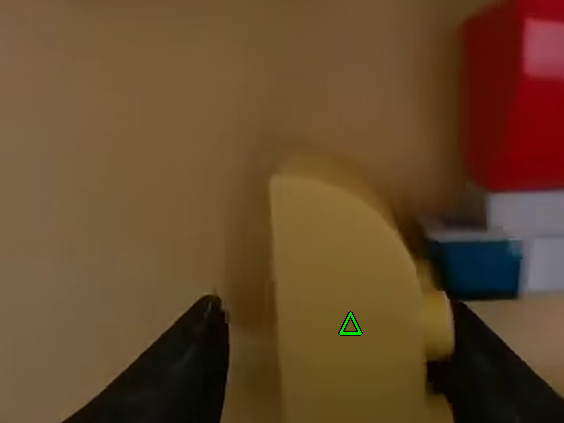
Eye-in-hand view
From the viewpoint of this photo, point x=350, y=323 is 3in away.
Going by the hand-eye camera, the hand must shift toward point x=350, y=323 up.
